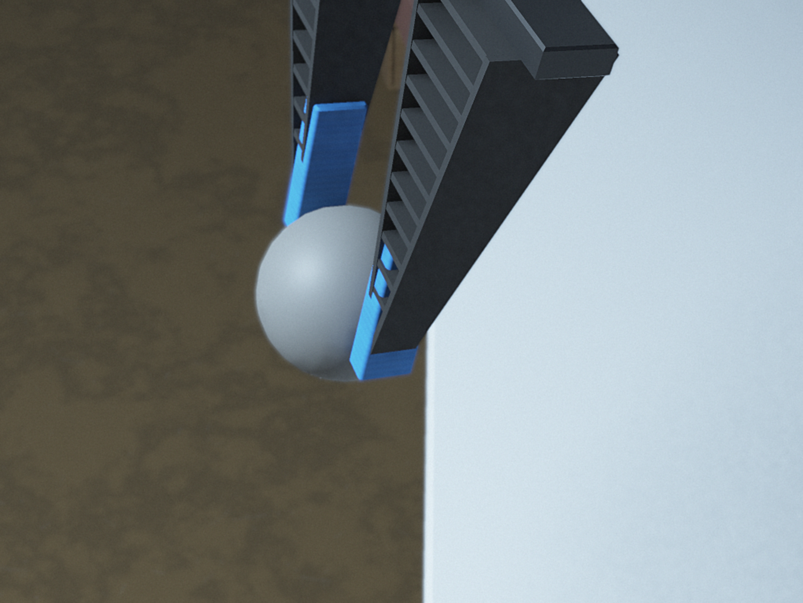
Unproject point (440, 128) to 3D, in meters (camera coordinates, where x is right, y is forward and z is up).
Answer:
(0.007, 0.246, 0.030)

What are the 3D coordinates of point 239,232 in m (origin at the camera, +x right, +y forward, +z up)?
(-0.193, 1.715, 0.082)

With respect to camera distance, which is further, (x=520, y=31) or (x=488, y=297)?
(x=488, y=297)

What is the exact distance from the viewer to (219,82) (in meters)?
1.96

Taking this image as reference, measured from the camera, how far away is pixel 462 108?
238 millimetres

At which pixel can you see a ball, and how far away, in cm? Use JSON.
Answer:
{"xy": [318, 288], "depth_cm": 30.6}

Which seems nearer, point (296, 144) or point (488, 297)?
point (296, 144)

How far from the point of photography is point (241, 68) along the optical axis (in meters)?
1.99

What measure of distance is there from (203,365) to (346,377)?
124.2 cm

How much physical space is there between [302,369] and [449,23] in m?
0.10

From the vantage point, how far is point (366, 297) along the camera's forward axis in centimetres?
29.6

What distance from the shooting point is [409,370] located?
30.9 cm

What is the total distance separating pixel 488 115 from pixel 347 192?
10.0cm

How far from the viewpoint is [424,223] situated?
0.26 m

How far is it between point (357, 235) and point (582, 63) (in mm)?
99

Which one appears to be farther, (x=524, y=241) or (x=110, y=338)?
(x=110, y=338)

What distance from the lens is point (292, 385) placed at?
4.998ft

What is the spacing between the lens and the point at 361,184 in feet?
5.88
